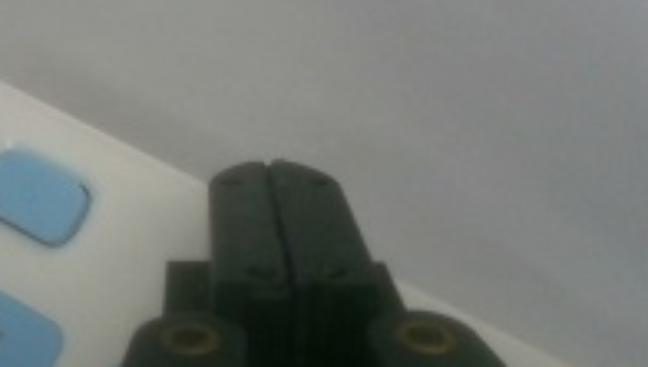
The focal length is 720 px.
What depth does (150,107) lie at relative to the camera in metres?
0.151

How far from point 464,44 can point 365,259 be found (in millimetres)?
93

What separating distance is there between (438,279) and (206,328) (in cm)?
8.6

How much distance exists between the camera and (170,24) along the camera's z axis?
6.17 inches

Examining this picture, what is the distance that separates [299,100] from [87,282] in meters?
0.065

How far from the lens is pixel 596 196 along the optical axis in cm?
16.0

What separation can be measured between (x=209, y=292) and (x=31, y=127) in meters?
0.056

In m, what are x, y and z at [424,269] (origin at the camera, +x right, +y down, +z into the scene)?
(0.020, 0.017, 0.151)

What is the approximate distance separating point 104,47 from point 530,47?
0.309 feet

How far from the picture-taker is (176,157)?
0.489ft

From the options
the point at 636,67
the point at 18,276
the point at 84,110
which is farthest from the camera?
the point at 636,67

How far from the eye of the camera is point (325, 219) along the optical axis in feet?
0.302

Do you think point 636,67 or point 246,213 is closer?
point 246,213

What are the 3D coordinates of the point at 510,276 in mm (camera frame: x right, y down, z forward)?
(37, 19, 153)

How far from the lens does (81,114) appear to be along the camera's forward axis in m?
0.148

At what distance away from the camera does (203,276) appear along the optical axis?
0.086 metres

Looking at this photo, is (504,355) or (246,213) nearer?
(246,213)

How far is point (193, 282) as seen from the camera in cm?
8.5

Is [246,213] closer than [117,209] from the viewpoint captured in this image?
Yes

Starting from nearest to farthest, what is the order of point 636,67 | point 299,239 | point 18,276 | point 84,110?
1. point 299,239
2. point 18,276
3. point 84,110
4. point 636,67

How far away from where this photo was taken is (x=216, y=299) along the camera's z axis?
0.255ft

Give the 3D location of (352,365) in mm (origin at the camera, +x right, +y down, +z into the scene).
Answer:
(3, 19, 78)

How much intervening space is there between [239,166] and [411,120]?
59 millimetres
